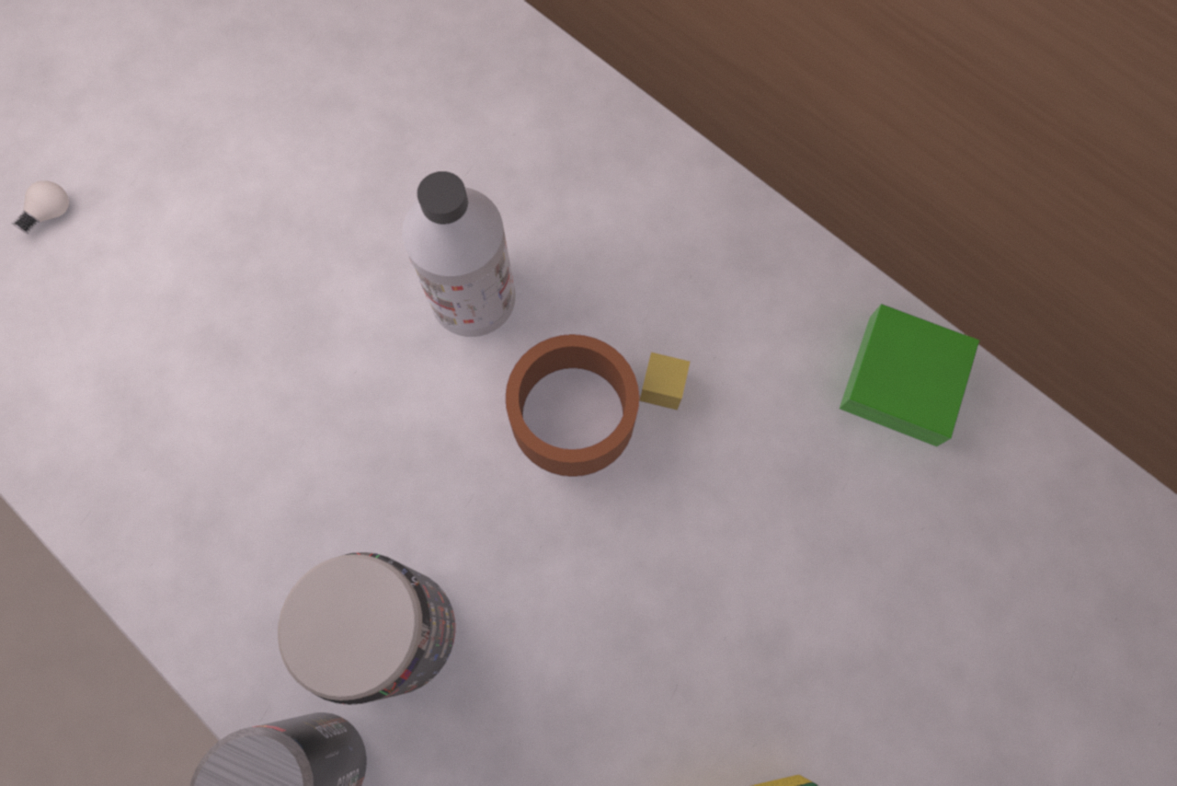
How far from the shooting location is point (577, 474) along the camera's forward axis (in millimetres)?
597

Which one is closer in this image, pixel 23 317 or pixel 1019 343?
pixel 23 317

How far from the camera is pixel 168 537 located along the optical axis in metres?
0.588

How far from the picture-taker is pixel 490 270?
1.806ft

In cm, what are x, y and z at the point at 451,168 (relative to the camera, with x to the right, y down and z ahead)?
(-11.6, -18.8, 68.3)

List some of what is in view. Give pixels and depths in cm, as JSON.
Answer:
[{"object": "bulb", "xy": [41, 204], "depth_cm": 64.2}, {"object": "bottle", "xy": [460, 255], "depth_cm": 52.6}]

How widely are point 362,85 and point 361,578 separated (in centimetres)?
45.4

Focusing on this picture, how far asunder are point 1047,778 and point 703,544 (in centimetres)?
27.2

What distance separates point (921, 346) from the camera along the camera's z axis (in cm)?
60.9

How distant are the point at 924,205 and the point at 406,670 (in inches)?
26.15

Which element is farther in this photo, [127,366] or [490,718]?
[127,366]

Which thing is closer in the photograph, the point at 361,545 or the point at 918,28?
the point at 361,545

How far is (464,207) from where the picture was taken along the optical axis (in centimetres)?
50.6

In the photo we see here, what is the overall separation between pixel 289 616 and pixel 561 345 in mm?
253

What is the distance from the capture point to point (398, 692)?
487 millimetres

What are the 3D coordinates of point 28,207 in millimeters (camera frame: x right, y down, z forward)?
(-443, -146, 642)

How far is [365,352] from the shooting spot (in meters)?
0.633

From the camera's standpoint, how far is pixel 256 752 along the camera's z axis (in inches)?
17.06
